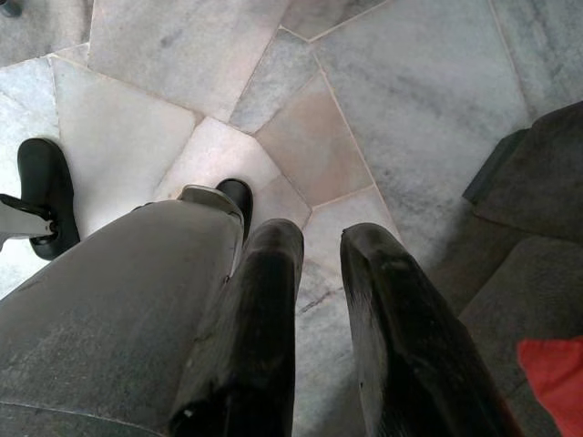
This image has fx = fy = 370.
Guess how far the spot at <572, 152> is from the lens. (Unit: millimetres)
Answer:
437 millimetres
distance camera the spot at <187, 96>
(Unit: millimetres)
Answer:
590 millimetres
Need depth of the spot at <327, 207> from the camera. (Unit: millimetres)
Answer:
637 millimetres
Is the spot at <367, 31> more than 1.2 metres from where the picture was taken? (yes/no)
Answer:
No
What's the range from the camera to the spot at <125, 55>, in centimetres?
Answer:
57.2 centimetres
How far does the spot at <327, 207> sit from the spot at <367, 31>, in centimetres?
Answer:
29.3 centimetres
